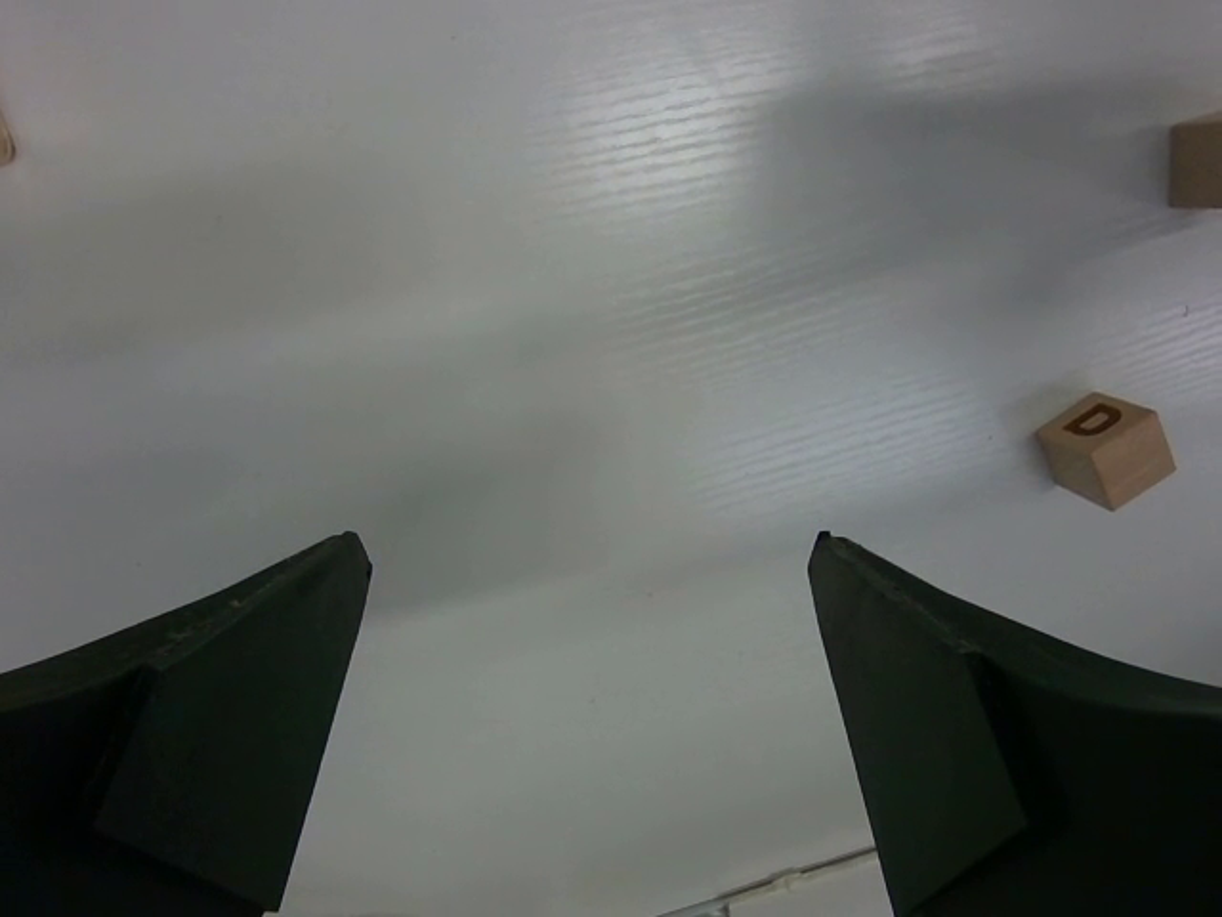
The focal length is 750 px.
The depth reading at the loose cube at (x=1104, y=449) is 27.4 cm.
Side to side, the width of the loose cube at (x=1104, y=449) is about 4.4 cm.
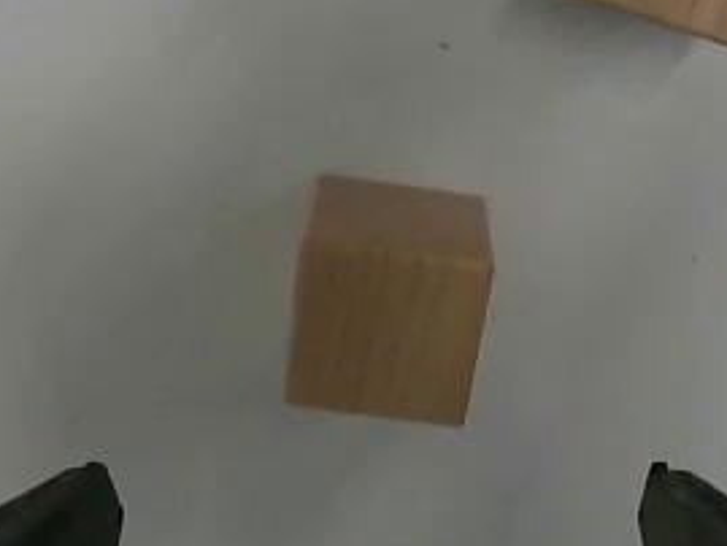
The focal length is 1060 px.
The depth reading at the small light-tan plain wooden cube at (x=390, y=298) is 16.0 cm.
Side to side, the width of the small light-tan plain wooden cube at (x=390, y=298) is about 2.9 cm.
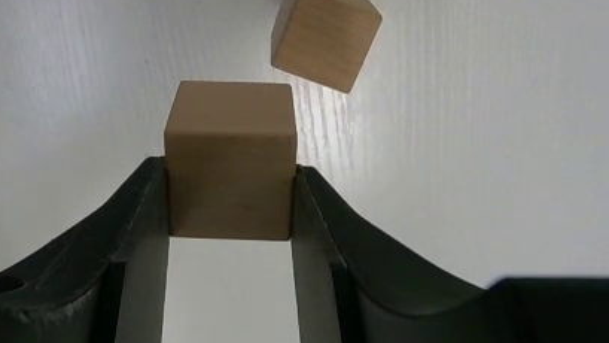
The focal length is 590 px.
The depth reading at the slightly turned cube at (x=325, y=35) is 19.6 cm.
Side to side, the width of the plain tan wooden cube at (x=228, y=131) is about 3.0 cm.
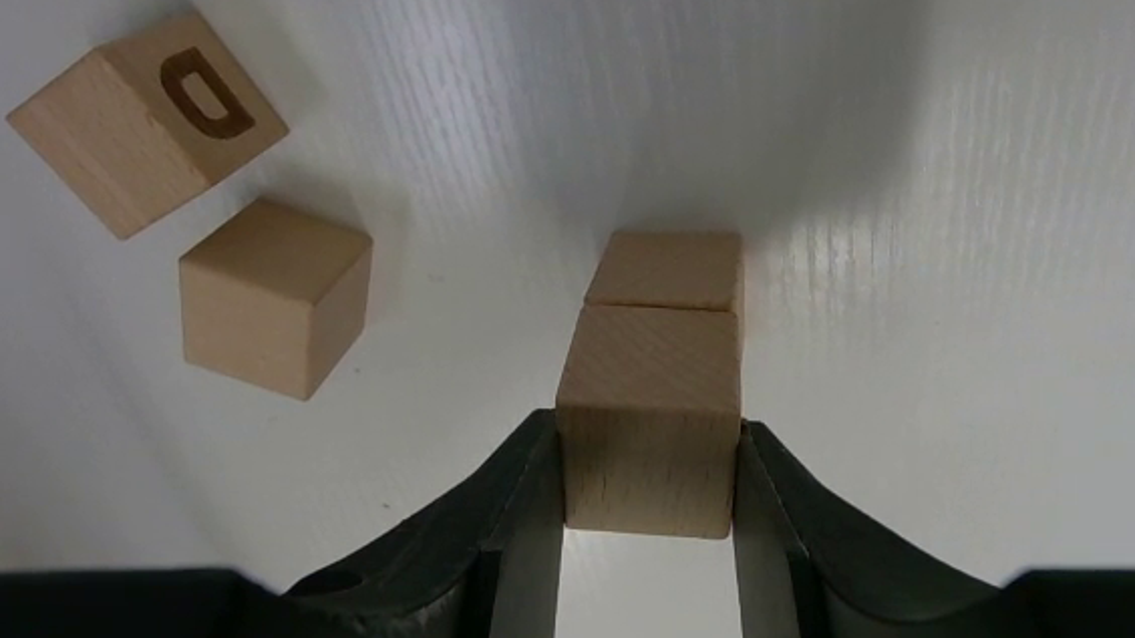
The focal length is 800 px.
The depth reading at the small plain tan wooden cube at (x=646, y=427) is 12.9 cm.
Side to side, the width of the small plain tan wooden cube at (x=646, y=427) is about 3.0 cm.
